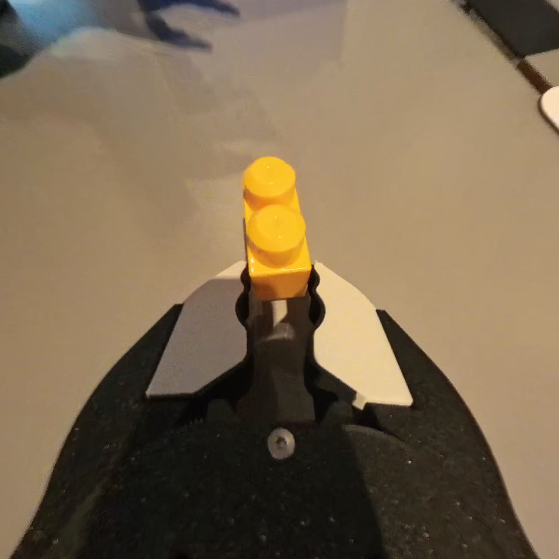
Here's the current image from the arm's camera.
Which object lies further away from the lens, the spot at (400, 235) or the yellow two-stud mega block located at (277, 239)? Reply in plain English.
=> Measured from the camera, the farther of the spot at (400, 235) and the yellow two-stud mega block located at (277, 239) is the spot at (400, 235).
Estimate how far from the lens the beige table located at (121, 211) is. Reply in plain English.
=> Looking through the camera, the beige table located at (121, 211) is about 19.7 cm away.
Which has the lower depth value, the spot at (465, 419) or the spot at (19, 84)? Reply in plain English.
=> Between the spot at (465, 419) and the spot at (19, 84), the one that comes first in depth is the spot at (465, 419).
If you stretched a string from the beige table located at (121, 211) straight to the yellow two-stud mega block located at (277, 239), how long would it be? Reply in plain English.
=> The distance of the beige table located at (121, 211) from the yellow two-stud mega block located at (277, 239) is about 16.7 cm.
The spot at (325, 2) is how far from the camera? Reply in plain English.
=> The range from the camera to the spot at (325, 2) is 28.9 cm.
